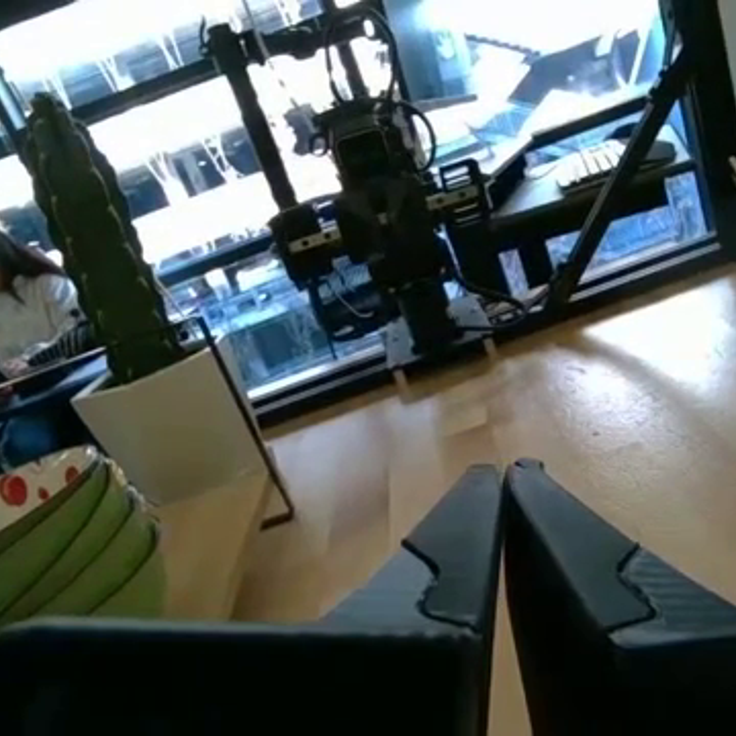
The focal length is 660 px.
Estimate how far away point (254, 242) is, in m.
3.253
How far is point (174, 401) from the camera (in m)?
0.540
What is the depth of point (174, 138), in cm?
309.8
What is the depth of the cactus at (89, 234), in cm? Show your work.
True size ≈ 6.1 cm
Opposite edges: (57, 248), (129, 219)
Size in pixels = sqrt((129 - 57)^2 + (248 - 219)^2) = 78 px
Depth = focal length * true size / size in pixels = 660 * 6.1 / 78 = 51.6 cm
